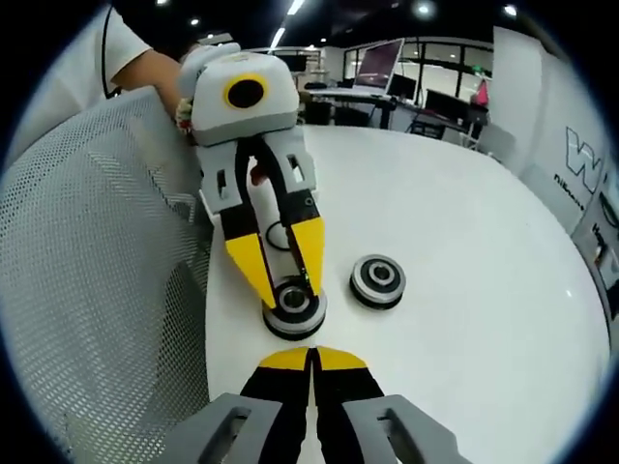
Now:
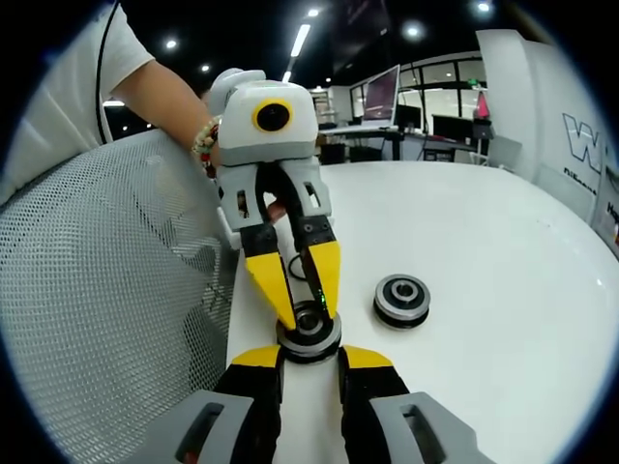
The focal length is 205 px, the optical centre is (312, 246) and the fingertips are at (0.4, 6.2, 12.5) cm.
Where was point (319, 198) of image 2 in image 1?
[303, 171]
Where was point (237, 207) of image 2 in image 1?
[216, 186]
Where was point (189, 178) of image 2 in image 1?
[169, 136]
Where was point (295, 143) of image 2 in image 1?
[275, 115]
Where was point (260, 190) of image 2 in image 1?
[241, 166]
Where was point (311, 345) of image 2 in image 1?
[297, 323]
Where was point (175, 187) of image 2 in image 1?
[156, 143]
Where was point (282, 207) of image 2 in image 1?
[265, 175]
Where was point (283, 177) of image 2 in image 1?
[265, 150]
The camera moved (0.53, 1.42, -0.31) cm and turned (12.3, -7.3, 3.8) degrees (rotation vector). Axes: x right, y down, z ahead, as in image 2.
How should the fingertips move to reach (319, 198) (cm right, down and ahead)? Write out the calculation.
Same point in image 1: (303, 171)
Lens distortion: too large to triangulate
Depth by eye ≈ 14.7 cm
Right of the camera = (x - centre x) * depth / focal length = (319 - 312) * 14.7 / 205 = 0.5 cm
Down from the camera = (y - centre y) * depth / focal length = (198 - 246) * 14.7 / 205 = -3.4 cm
Offset = (right, down, depth) - fingertips = (0.5, -3.4, 14.7) - (0.4, 6.2, 12.5) = (0.1, -9.6, 2.2) cm
Between the fingers? no
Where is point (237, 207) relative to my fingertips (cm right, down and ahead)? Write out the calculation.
Same point in image 1: (216, 186)
Lens distortion: too large to triangulate
Depth by eye ≈ 13.2 cm
Right of the camera ≈ -5.1 cm
Down from the camera ≈ -2.7 cm
Offset = (right, down, depth) - fingertips = (-5.1, -2.7, 13.2) - (0.4, 6.2, 12.5) = (-5.5, -8.9, 0.7) cm
Between the fingers? no
